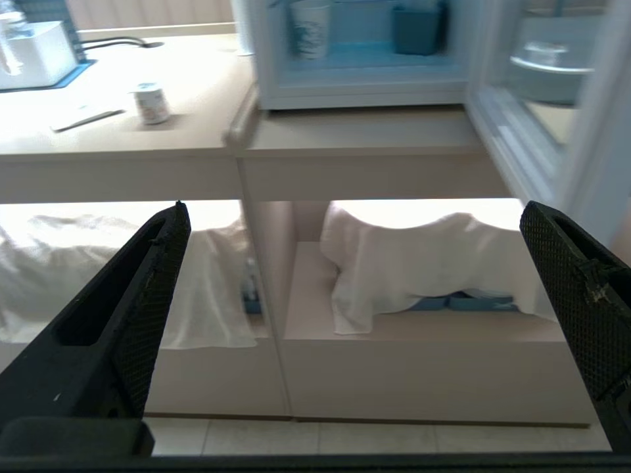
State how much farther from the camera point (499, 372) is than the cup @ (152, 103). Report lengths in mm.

292 millimeters

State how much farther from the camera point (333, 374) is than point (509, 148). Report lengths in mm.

559 millimeters

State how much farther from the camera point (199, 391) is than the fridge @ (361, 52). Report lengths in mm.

353 millimeters

